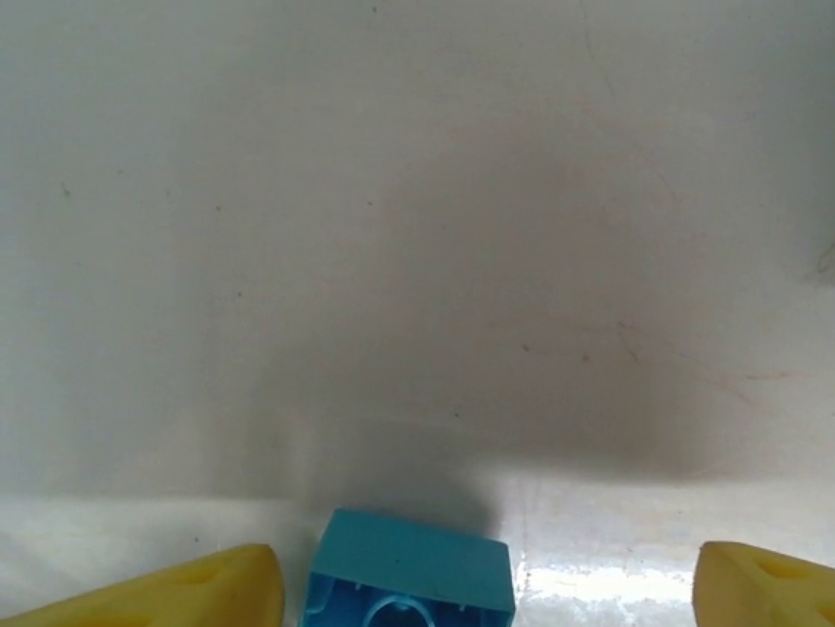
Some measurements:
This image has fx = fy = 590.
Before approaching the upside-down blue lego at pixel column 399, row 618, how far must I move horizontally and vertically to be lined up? left by 1.4 cm, down by 0.5 cm
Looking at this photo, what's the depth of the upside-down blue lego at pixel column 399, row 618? 9.2 cm
